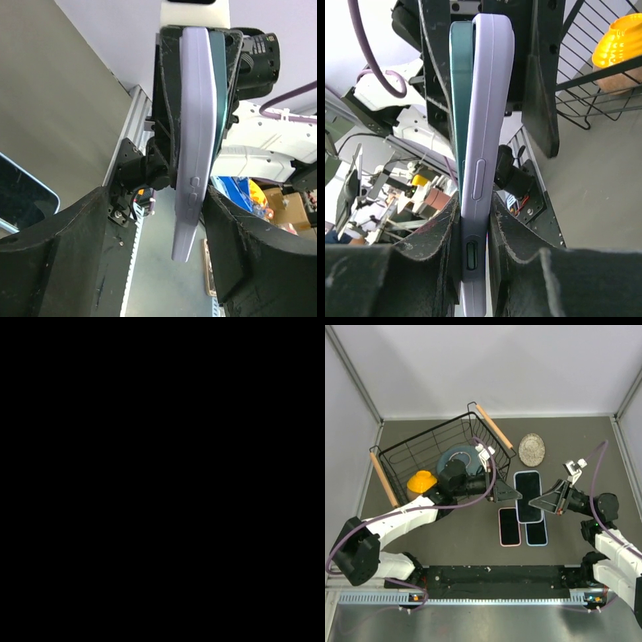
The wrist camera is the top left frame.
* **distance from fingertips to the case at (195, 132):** 5.2 cm
